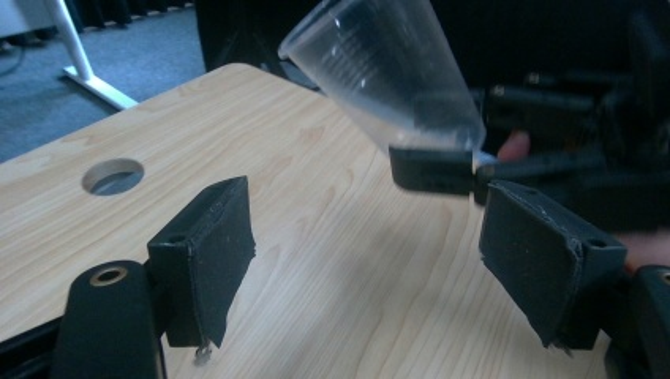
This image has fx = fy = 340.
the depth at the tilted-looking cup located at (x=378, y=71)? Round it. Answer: Around 14 centimetres.
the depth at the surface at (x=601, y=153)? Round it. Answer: Around 14 centimetres.
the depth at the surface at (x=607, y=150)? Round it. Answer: Around 14 centimetres.
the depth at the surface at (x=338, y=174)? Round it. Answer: Around 34 centimetres.
